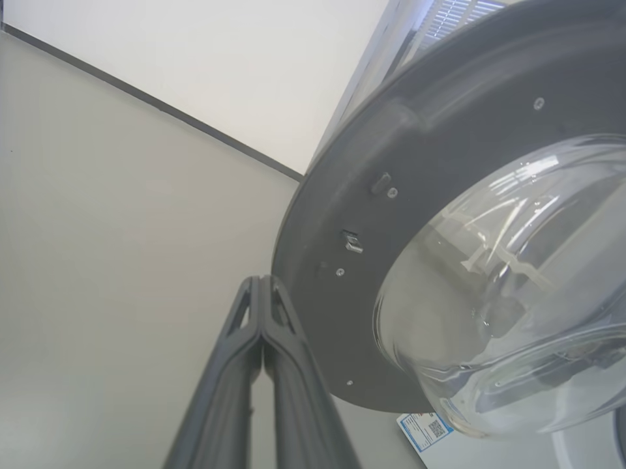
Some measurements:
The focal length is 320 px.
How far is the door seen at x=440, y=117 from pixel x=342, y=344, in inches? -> The door seen at x=440, y=117 and pixel x=342, y=344 sit about 8.2 in from each other.
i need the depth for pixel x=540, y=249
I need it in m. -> Pixel x=540, y=249 is at a depth of 0.220 m.
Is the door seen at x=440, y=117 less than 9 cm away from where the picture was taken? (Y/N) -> N
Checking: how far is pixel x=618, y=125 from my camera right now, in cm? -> From where the picture was taken, pixel x=618, y=125 is about 22.3 cm away.
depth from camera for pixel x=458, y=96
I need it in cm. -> Relative to the camera, pixel x=458, y=96 sits at a depth of 19.7 cm.
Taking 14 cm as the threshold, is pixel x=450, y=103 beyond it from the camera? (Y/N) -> Y
